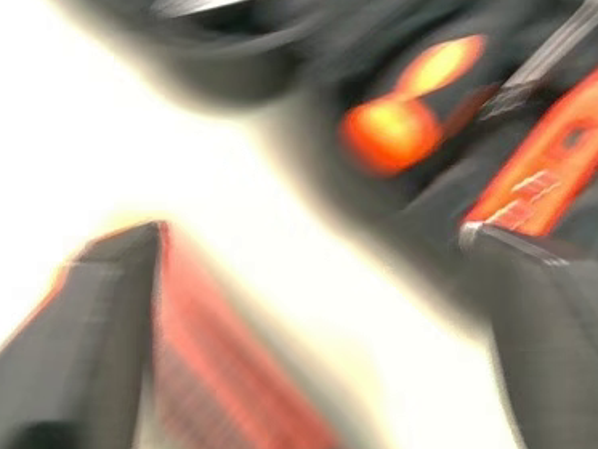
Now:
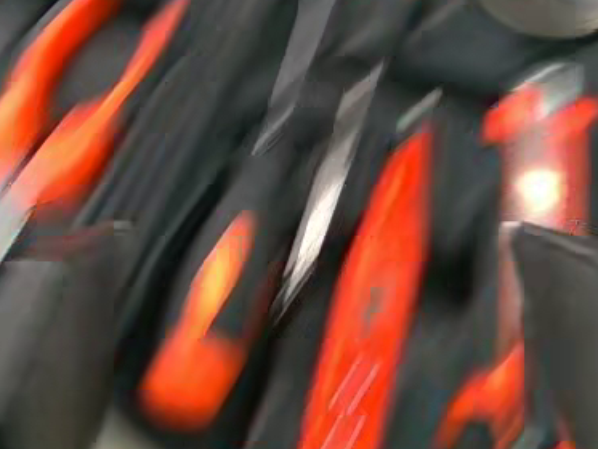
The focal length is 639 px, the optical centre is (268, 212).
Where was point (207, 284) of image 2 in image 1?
[426, 68]
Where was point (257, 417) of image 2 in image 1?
[439, 178]
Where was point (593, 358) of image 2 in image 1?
on the gripper
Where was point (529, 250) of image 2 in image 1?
on the gripper
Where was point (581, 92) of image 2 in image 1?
out of view
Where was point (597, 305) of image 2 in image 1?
on the gripper
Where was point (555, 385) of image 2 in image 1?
on the gripper
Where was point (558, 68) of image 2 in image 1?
out of view
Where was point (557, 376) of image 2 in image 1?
on the gripper
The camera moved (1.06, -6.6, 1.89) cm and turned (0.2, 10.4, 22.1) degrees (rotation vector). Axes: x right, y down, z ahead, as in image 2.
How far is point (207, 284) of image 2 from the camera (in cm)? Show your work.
In image 1: (426, 68)
Lens distortion: small
Corrected for the turn = (426, 68) rotated by (-0.2, -10.4, -22.1) degrees = (246, 47)
Disparity in y = 47 − 284 = -237 px
Pixels from centre = 47 − 212 = -165 px
Depth = (focal length × move down − pixels from centre × move ahead) ÷ disparity = (639 × (-6.6) − (-165) × 1.89) ÷ (-237) = (-4217.4 − (-311.85)) ÷ (-237) = -3905.55 ÷ (-237) = 16.5 cm
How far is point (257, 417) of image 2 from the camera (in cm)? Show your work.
In image 1: (439, 178)
Lens distortion: small
Corrected for the turn = (439, 178) rotated by (-0.2, -10.4, -22.1) degrees = (298, 143)
Disparity in y = 143 − 417 = -274 px
Pixels from centre = 143 − 212 = -69 px
Depth = (focal length × move down − pixels from centre × move ahead) ÷ disparity = (639 × (-6.6) − (-69) × 1.89) ÷ (-274) = (-4217.4 − (-130.41)) ÷ (-274) = -4086.99 ÷ (-274) = 14.9 cm
